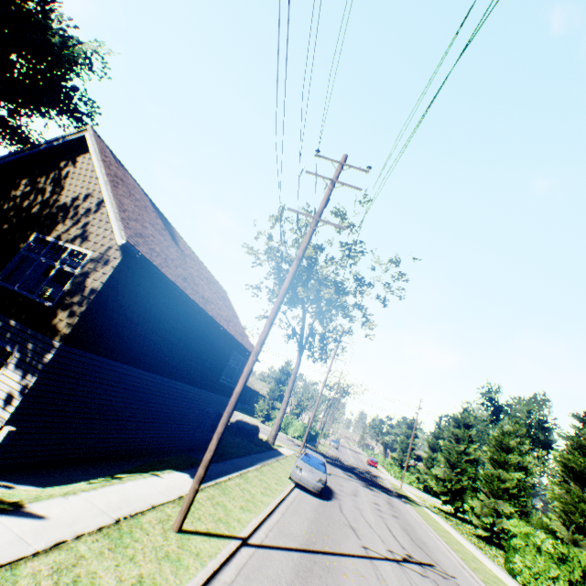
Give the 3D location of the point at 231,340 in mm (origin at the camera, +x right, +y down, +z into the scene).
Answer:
(-3863, 2947, 18312)

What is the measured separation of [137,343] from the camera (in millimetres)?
11094

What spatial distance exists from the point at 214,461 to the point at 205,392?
15.6 ft

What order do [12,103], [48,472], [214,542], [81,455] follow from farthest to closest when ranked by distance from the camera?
[12,103] > [81,455] > [48,472] > [214,542]

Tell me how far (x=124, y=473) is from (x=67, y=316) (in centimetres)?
516

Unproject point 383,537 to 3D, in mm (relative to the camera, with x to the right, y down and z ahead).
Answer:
(4110, 11119, 13352)

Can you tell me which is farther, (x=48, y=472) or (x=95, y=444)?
(x=95, y=444)

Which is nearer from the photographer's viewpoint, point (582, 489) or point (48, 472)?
point (48, 472)

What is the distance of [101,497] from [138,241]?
24.1 ft

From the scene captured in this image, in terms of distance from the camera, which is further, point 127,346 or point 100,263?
point 127,346

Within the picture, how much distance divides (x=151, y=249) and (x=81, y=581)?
9.23 meters

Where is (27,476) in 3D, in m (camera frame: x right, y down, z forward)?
(-7.40, 5.11, 8.15)

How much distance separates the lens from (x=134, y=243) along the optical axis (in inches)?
375

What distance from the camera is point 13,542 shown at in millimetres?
4352

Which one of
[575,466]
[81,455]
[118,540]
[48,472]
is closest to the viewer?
[118,540]

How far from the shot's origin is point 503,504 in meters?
24.8

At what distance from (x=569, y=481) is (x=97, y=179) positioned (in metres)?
35.9

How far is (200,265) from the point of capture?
2031 cm

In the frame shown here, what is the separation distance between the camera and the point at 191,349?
14586mm

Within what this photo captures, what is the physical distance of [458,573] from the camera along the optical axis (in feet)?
42.2

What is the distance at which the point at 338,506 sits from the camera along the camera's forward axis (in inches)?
601

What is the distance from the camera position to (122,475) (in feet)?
29.1

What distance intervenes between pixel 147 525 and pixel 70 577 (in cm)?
223
